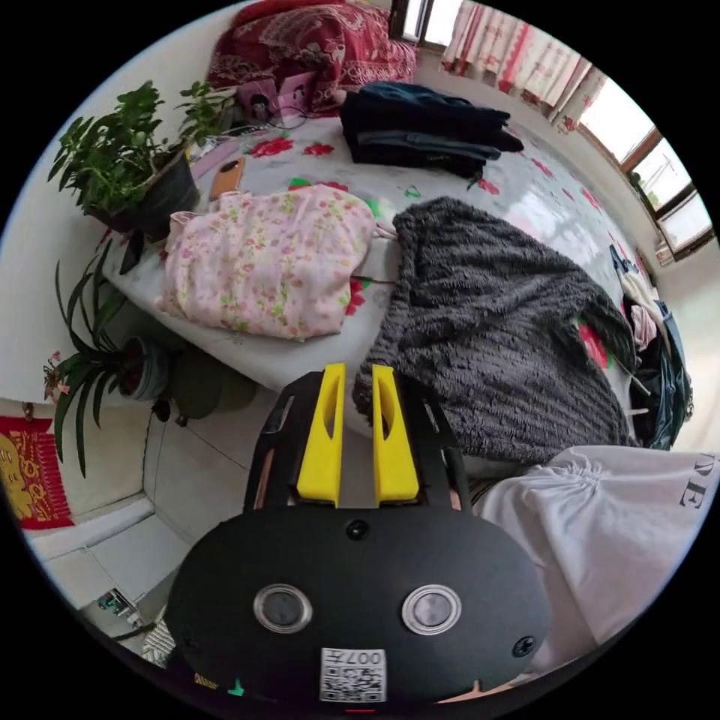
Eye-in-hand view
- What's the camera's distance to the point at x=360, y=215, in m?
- 0.326 meters
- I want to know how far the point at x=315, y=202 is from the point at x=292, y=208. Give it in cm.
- 4.2 centimeters
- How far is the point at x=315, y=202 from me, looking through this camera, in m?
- 0.305 meters
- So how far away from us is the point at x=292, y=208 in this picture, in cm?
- 30.5 centimeters
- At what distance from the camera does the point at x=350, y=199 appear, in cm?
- 32.4 centimeters
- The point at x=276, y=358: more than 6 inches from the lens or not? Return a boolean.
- true
